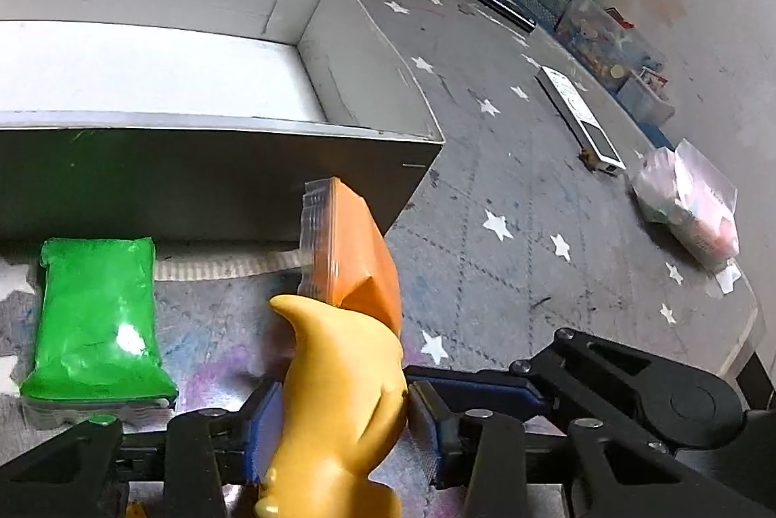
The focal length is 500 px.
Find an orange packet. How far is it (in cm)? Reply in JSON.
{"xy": [353, 244], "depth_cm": 18.8}
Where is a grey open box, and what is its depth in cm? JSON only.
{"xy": [125, 173], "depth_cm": 16.6}
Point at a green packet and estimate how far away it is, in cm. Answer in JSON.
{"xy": [97, 319], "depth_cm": 15.6}
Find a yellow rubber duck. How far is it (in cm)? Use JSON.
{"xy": [338, 404], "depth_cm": 14.8}
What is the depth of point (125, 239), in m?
0.199
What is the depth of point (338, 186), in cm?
19.6
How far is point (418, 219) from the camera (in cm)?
28.9
